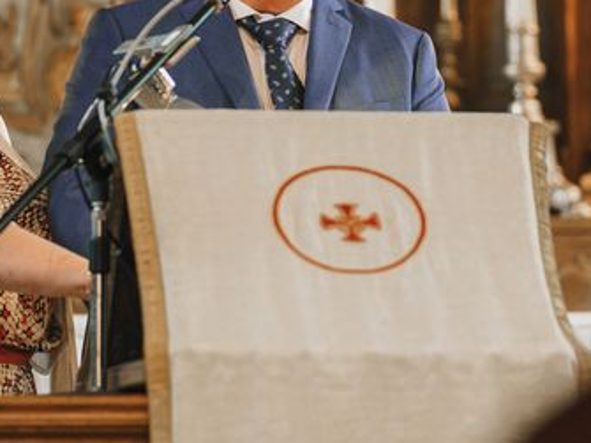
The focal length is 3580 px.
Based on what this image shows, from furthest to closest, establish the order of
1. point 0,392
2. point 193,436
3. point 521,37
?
1. point 521,37
2. point 0,392
3. point 193,436

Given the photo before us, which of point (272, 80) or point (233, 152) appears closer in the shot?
point (233, 152)

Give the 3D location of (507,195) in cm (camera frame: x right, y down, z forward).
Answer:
(22, -3, 380)

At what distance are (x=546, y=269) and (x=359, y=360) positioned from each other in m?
0.35

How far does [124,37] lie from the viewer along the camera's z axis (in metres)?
5.04

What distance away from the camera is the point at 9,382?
4.72 m

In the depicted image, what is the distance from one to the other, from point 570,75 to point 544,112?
0.16 meters

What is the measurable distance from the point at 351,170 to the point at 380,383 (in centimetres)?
35

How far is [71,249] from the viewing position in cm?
460

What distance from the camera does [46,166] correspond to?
378cm

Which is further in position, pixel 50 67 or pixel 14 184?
pixel 50 67

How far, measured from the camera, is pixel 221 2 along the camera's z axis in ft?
13.0

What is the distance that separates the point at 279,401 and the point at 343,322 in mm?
139

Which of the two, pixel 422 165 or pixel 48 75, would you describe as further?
pixel 48 75

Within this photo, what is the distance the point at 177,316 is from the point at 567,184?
200 inches

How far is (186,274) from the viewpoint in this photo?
11.6 ft

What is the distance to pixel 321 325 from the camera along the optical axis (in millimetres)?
3497

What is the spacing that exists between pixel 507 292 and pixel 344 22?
1.68 meters

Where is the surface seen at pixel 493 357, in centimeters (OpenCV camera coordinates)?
(19, 13, 352)

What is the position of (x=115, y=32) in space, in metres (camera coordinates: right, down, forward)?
(-0.26, -0.27, 5.07)

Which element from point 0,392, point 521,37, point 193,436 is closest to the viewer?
point 193,436

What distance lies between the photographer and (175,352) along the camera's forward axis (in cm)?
344

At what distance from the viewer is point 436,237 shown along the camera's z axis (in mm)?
3706
